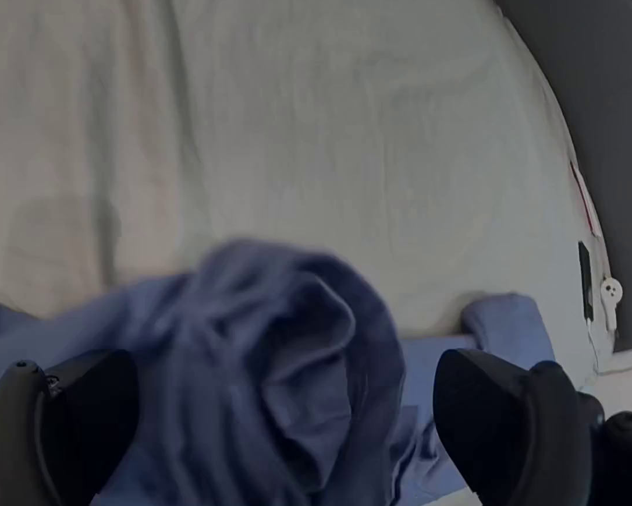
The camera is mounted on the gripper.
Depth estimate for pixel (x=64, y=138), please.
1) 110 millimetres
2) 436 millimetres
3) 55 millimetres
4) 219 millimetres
1
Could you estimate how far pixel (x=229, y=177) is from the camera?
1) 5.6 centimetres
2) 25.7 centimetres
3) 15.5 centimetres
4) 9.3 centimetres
3
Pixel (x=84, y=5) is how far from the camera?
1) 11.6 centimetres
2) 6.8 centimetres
1
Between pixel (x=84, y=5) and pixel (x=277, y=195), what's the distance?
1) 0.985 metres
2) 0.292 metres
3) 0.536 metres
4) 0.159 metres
4
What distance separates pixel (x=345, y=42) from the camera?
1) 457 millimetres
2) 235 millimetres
2
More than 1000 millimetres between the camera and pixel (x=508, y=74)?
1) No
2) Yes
1
